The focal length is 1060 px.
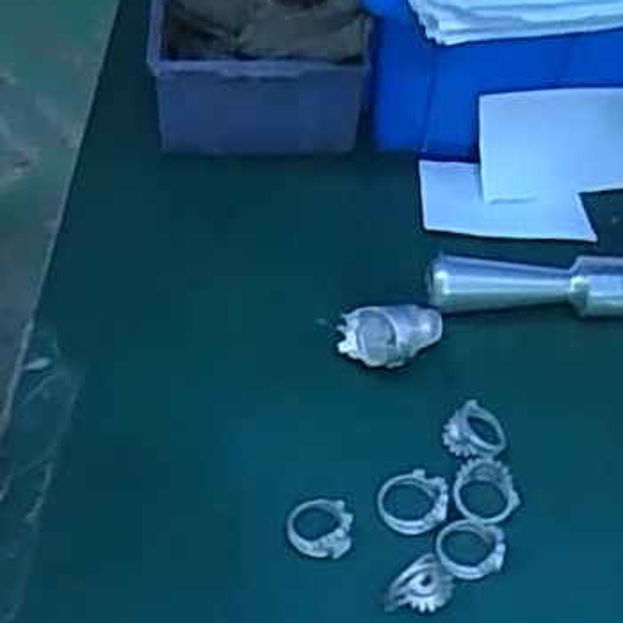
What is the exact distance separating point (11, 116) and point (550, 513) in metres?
1.465

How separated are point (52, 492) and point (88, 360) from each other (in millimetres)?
59

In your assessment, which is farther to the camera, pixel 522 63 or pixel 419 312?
pixel 522 63

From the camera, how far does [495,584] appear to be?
0.348 meters

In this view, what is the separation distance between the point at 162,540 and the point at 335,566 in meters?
0.058

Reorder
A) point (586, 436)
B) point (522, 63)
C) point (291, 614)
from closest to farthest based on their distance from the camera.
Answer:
point (291, 614) < point (586, 436) < point (522, 63)

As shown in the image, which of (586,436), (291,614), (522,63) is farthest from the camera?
(522,63)

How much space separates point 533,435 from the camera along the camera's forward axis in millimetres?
384

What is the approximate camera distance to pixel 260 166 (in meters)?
0.484

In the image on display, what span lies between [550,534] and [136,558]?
0.458ft

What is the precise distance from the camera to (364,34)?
0.431 m

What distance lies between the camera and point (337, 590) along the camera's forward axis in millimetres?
343

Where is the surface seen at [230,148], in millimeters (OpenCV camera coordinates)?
(-37, -74, 479)

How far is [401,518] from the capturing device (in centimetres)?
35.8

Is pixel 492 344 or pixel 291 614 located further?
pixel 492 344

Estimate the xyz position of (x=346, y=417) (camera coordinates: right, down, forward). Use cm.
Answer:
(1.3, 3.9, 38.5)

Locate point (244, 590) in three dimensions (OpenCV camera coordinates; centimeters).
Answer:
(-2.2, 9.1, 34.3)

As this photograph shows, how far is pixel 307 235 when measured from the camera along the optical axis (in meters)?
0.453

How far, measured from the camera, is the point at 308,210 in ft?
1.528

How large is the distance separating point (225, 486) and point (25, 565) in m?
0.071

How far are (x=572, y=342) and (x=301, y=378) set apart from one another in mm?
109

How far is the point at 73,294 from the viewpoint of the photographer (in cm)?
43.3

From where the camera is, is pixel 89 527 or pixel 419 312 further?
pixel 419 312
